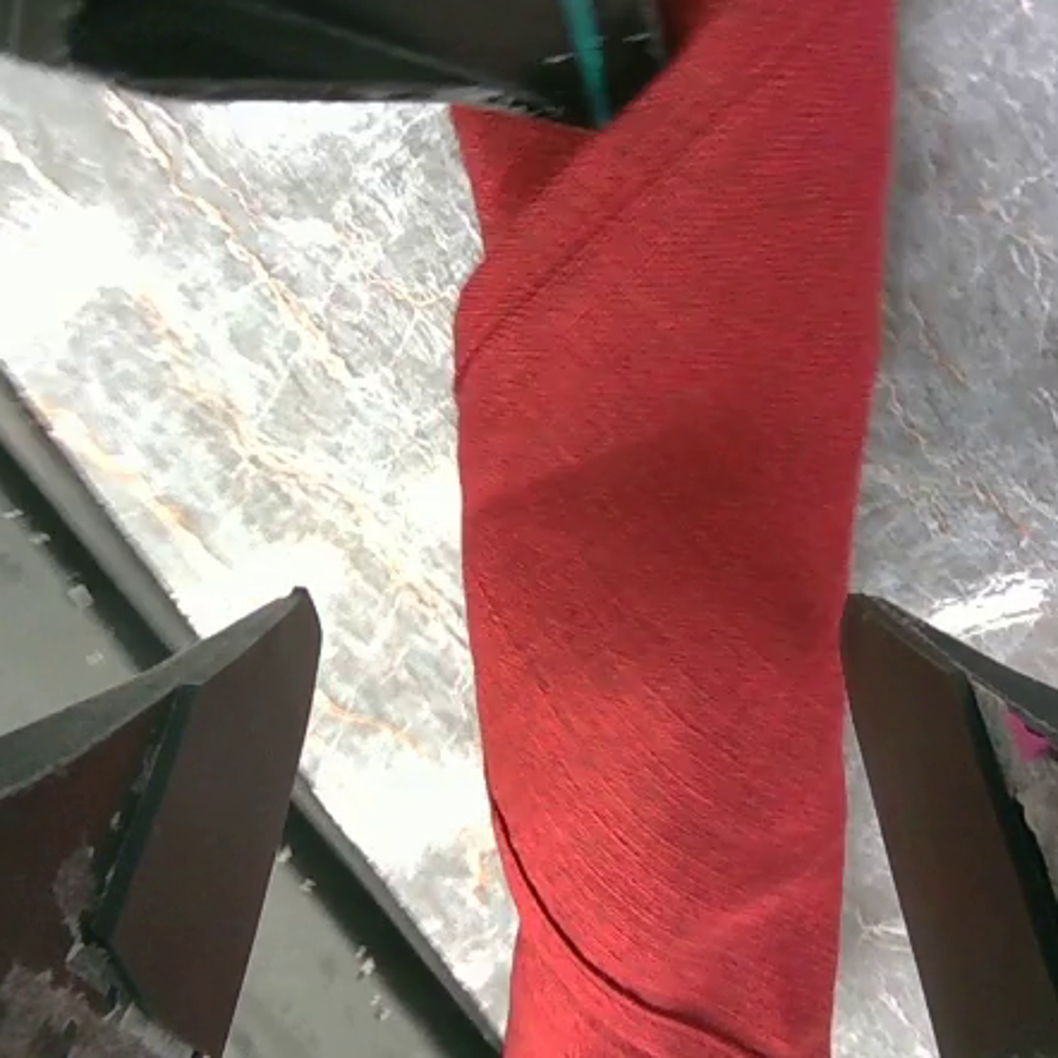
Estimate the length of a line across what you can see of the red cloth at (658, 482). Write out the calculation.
Actual span ≈ 6.6 cm
Edge pixels: (463, 480), (855, 485)
Span in the image = √((855 − 463)² + (485 − 480)²) = 392 px
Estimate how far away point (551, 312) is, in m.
0.142
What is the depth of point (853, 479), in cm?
15.9
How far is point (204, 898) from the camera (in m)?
0.106
